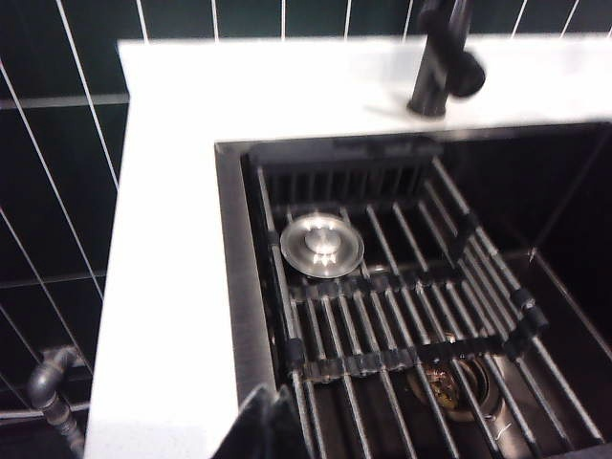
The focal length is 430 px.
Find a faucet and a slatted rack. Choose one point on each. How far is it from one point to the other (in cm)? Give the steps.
Faucet: pixel (449, 71), depth ≈ 43.5 cm
Slatted rack: pixel (389, 319), depth ≈ 40.4 cm
Gap in the image plane ≈ 25.1 cm
Depth gap = 43.5 - 40.4 = 3.1 cm
Total distance = √(gap in the image plane² + depth gap²) = √(25.1² + 3.1²) = 25.3 cm
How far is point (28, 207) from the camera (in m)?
0.595
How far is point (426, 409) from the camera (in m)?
0.476
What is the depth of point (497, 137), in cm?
50.3
